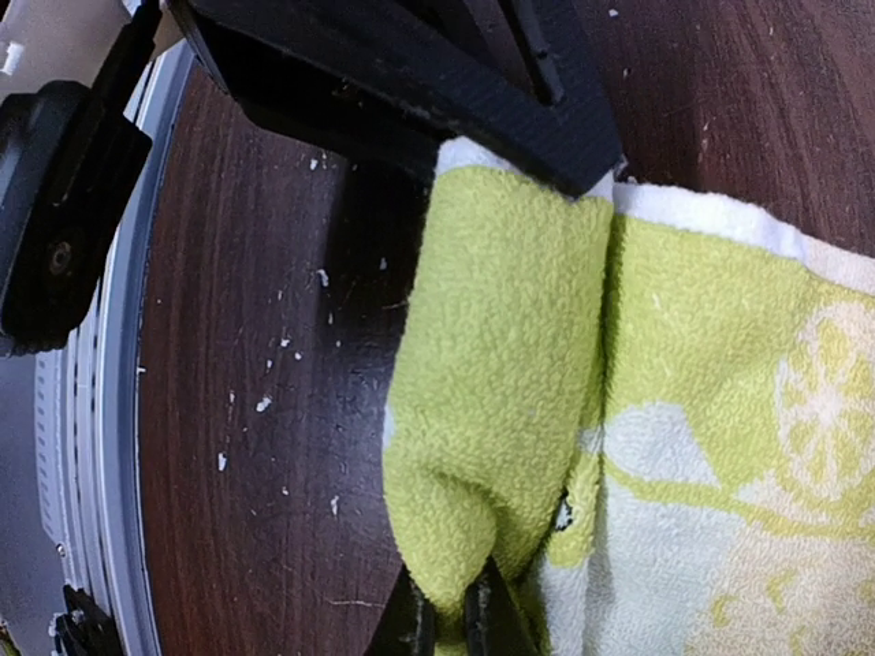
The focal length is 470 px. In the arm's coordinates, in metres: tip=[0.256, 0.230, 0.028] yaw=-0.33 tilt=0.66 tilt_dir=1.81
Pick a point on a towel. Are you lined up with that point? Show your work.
Towel: pixel (630, 406)
Going straight down, the gripper lands at: (480, 546)
Error right in the image ≈ 0.037 m
Error up in the image ≈ 0.037 m
Image right, in the arm's axes = (cos(yaw), sin(yaw)) = (cos(-0.33), sin(-0.33)) = (0.946, -0.324)
Image up, in the arm's axes = (-sin(yaw), cos(yaw)) = (0.324, 0.946)
Move = error right * image right + error up * image up = 0.037 * (0.946, -0.324) + 0.037 * (0.324, 0.946) = (0.047, 0.023) m
Target = tip + move = (0.256, 0.230) + (0.047, 0.023) = (0.303, 0.253) m
Length of the move = sqrt(0.047^2 + 0.023^2) = 0.052 m
Lined up (within 0.02 m)? 0.052 >= 0.02, so no
